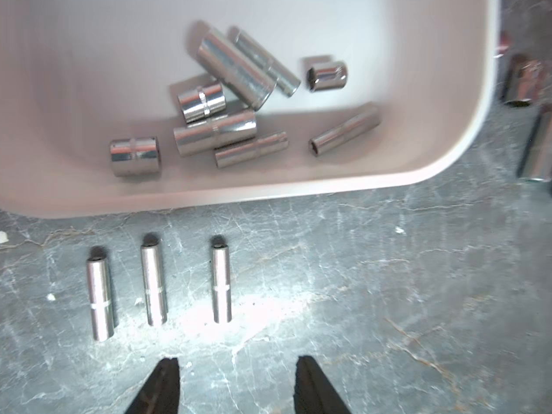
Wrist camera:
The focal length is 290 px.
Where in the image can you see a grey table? (410, 307)
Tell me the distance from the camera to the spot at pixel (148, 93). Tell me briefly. Maybe 0.164 m.
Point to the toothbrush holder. The camera can't see the toothbrush holder from here.
